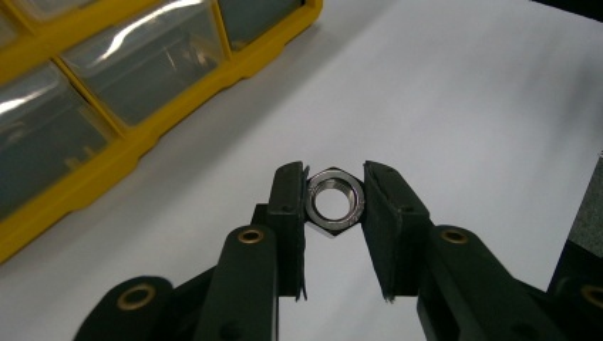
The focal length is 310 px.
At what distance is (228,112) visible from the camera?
0.974ft

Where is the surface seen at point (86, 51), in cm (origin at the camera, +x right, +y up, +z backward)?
(-13.5, 7.4, -19.1)

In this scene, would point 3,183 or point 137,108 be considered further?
point 137,108

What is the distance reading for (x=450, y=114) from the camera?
0.945 feet

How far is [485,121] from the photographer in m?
0.282

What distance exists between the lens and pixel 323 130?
0.283 m

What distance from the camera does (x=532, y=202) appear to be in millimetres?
240

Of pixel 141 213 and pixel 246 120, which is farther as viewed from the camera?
pixel 246 120

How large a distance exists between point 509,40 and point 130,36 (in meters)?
0.374

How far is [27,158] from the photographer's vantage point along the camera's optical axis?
208 mm

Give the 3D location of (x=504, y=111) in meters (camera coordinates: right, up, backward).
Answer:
(0.189, 0.056, -0.287)

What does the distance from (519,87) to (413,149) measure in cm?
13.8

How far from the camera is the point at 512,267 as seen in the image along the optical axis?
0.706 feet

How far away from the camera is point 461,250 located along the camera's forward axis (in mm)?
63

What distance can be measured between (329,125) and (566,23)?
31.0cm

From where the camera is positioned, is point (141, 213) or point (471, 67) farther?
point (471, 67)

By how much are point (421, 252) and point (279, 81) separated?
0.897ft
